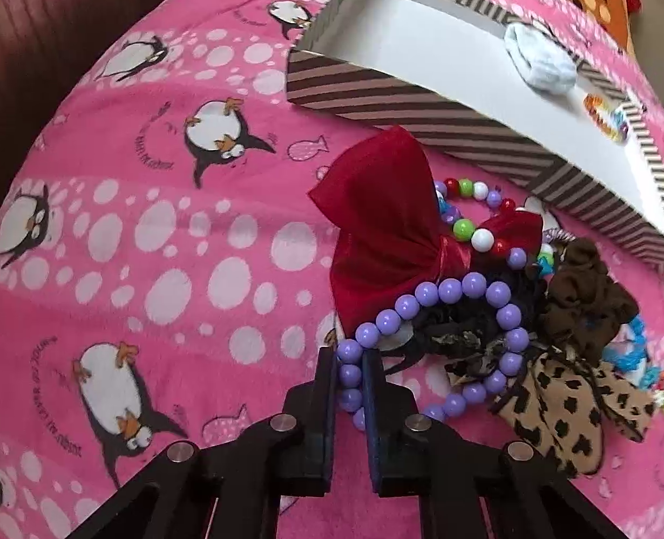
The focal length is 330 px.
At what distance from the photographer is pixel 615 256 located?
0.174 m

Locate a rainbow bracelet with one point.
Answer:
(608, 117)

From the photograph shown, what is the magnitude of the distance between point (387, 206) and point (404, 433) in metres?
0.079

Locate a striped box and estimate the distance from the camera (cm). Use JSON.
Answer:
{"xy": [405, 101], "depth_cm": 14.3}

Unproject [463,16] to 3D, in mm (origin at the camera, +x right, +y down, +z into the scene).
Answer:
(129, -260, 246)

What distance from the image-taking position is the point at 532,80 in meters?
0.215

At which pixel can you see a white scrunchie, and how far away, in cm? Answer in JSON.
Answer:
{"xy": [540, 61], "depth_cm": 19.9}

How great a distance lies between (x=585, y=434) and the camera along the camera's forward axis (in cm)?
7.7

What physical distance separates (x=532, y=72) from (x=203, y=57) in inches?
10.11

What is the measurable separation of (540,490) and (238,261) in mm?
126

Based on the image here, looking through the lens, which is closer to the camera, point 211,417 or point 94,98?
point 211,417

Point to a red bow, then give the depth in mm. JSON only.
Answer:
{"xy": [389, 220], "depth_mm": 121}

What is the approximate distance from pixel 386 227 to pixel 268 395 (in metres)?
0.076

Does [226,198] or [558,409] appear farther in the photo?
[226,198]

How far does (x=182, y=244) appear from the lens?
0.128m

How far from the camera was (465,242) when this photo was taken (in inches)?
5.04

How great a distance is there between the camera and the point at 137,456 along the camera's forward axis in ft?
0.315

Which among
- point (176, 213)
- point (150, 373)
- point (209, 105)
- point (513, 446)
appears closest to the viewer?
point (513, 446)

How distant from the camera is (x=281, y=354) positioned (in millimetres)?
121

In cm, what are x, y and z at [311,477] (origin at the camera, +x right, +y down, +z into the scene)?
(-0.5, 4.7, 6.4)

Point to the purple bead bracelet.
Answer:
[459,287]

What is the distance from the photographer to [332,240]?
0.458ft

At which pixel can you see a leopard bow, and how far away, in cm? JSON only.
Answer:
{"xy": [567, 403], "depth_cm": 8.7}
